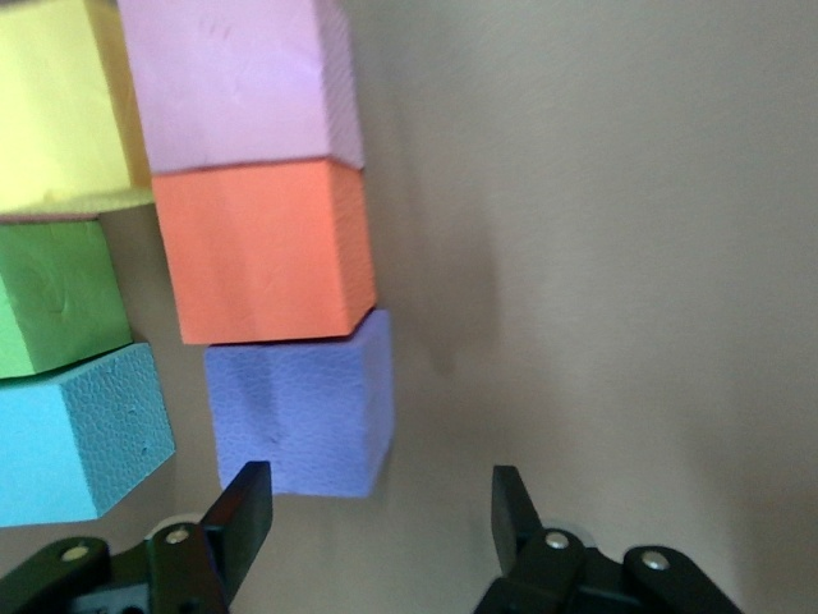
> Scanning the picture right to left like Arabic text, which would you reach first, the light blue block at column 81, row 434 or the pink block at column 244, row 79?
A) the pink block
B) the light blue block
A) the pink block
> Of the two sideways gaps around the green block at column 55, row 298, is the gap to the left border the larger one?
A) yes
B) no
B) no
> Trimming the picture strip by strip from its top, does the green block at column 55, row 298 survive longer than the purple block at column 304, row 407?
A) yes
B) no
B) no
> If the arm swaps the places of the light blue block at column 81, row 434 and the pink block at column 244, row 79, which way does the pink block at column 244, row 79 travel in the image, left or right?
A) right
B) left
B) left
> In which direction, leftward or rightward from the camera, would a sideways sweep of the green block at column 55, row 298 bring it into contact with the orange block at column 270, row 251?
A) rightward
B) leftward
A) rightward
